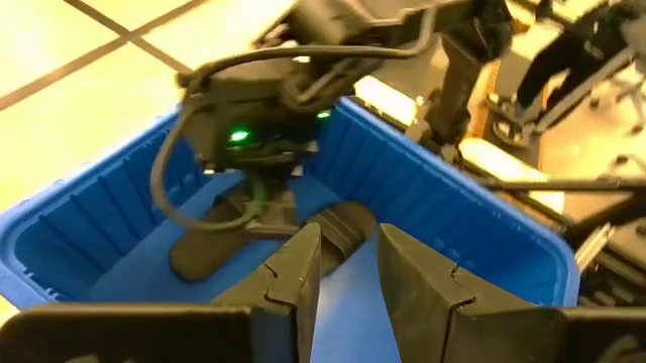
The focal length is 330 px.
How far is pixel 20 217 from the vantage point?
313 millimetres

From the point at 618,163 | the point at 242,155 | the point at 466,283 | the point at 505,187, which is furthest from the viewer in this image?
the point at 618,163

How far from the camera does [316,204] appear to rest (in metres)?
0.618

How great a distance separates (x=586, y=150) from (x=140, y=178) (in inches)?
111.61

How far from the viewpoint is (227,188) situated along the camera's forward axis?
589mm

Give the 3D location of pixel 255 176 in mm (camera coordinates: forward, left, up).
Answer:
(305, 65, 7)

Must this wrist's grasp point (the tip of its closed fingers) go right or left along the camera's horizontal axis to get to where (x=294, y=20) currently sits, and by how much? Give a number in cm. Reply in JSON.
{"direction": "left", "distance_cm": 3.4}

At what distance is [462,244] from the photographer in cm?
53.9

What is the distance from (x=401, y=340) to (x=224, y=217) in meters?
0.494

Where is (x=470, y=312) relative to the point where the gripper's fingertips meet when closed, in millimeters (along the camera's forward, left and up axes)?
(-54, -15, -3)

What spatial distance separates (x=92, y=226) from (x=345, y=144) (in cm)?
36.8

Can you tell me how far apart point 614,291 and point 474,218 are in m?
0.503

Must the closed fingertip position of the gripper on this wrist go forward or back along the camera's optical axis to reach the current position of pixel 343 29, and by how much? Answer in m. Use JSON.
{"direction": "forward", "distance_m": 0.134}

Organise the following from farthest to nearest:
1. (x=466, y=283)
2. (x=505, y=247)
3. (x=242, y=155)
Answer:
(x=505, y=247)
(x=242, y=155)
(x=466, y=283)

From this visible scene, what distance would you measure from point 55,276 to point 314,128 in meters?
0.333

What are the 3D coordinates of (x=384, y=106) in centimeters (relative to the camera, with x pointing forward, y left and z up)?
(81.3, -14.6, 19.3)

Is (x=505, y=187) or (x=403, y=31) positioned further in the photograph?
(x=505, y=187)

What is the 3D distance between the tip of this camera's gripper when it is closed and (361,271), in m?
0.480

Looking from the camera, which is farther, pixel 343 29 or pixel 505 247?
pixel 505 247

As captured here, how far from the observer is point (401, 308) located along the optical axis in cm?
8.4

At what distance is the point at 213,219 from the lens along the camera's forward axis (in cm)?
53.7

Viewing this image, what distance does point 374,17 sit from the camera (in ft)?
0.806

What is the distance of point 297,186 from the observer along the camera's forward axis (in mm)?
629

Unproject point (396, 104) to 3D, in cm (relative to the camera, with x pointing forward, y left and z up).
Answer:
(82.8, -17.9, 20.2)

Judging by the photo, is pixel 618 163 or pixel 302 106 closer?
pixel 302 106

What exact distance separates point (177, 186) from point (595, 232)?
2.574 feet

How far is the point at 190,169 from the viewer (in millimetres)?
512
